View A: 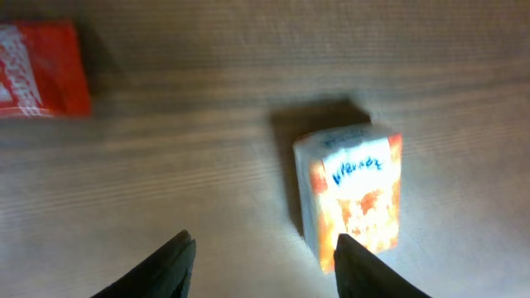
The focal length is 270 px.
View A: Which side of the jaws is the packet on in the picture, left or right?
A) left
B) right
A
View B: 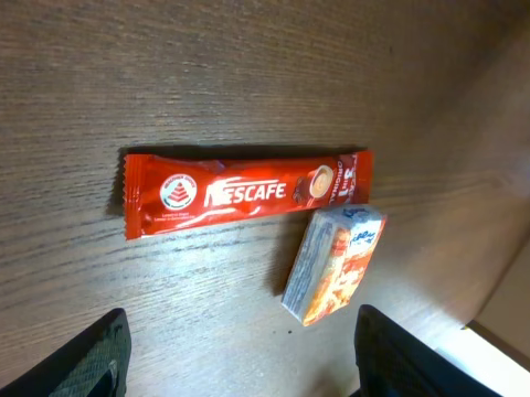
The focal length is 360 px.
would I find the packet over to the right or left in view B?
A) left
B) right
A
